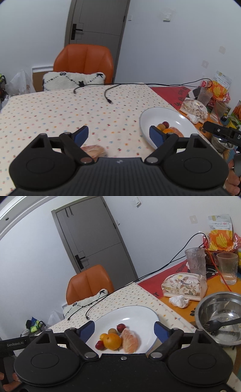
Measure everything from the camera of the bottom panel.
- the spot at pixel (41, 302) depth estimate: 152.8 centimeters.
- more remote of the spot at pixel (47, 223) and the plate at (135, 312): The spot at pixel (47, 223).
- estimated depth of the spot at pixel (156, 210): 69.2 centimeters.
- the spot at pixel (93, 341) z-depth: 28.4 centimeters.
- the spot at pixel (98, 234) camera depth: 153.3 centimeters.
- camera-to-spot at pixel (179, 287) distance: 30.8 centimeters.
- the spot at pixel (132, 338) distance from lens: 23.5 centimeters.
